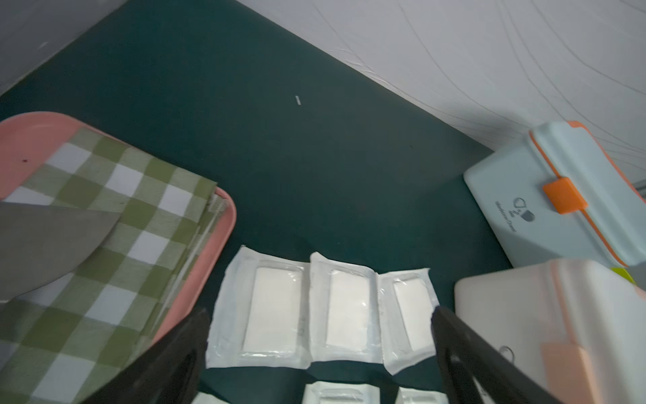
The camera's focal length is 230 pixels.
### The distance from the gripper fingertips to the pink tray at (55,128) is what? Answer in m. Format: JSON
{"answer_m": 0.316}

